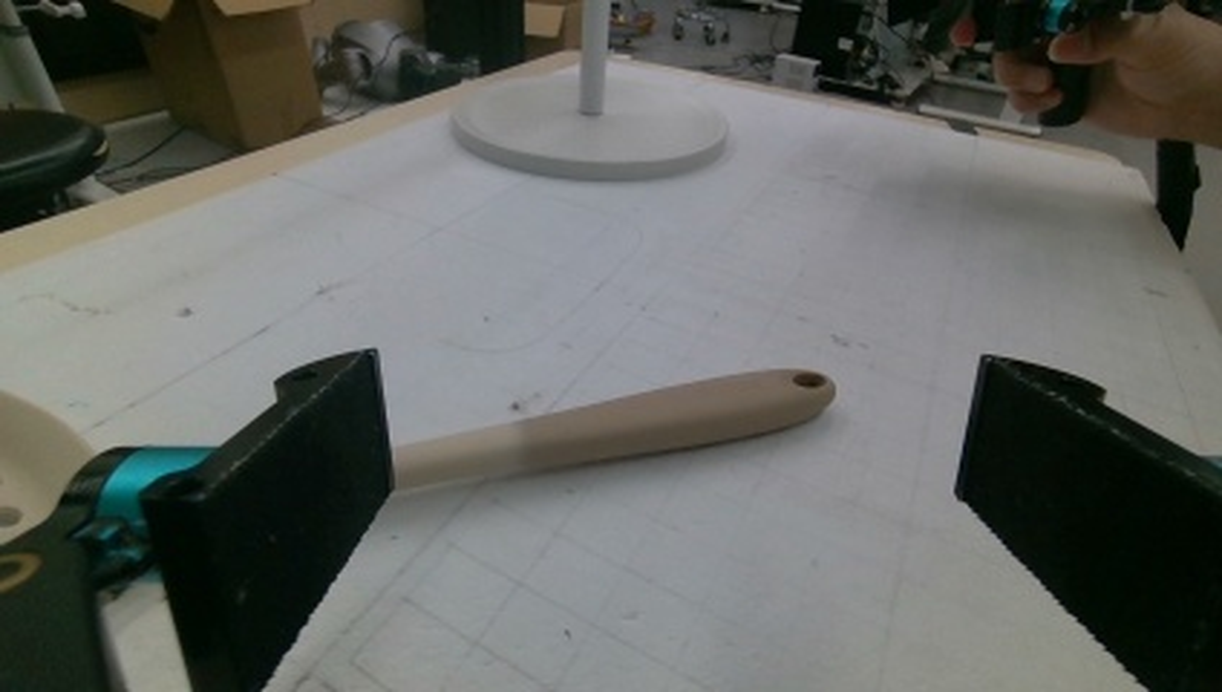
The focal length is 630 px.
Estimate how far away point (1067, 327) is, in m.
0.295
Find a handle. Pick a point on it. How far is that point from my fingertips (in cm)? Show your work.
Where the fingertips would meet: pixel (667, 381), depth ≈ 11.2 cm
Handle: pixel (635, 425), depth ≈ 20.4 cm
Forward = object depth - fingertip depth = 20.4 - 11.2 = 9.2 cm
Right of the fingertips ≈ -0.2 cm
Down from the fingertips ≈ 2.0 cm
Straight-line distance = sqrt(forward^2 + right^2 + down^2) = sqrt(9.2^2 + (-0.2)^2 + 2.0^2) = 9.4 cm
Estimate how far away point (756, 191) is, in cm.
40.6
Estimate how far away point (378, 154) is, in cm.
41.8
